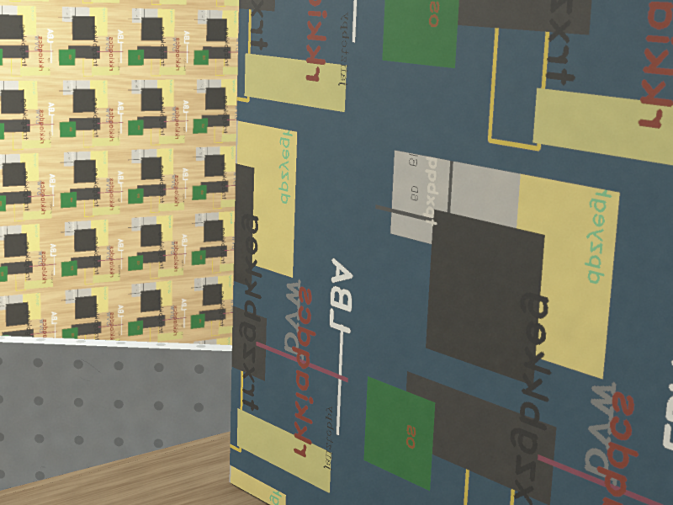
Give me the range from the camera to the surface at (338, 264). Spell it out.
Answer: Thirty-six centimetres.
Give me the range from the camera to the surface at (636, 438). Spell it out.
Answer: Twenty-nine centimetres.
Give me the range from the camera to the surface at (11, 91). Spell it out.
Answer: Two hundred sixty-four centimetres.
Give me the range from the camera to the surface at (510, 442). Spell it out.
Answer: Thirty-two centimetres.
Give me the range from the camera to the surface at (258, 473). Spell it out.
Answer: Forty-one centimetres.
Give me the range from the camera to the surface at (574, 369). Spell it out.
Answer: Thirty centimetres.
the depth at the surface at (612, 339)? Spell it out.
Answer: Twenty-nine centimetres.
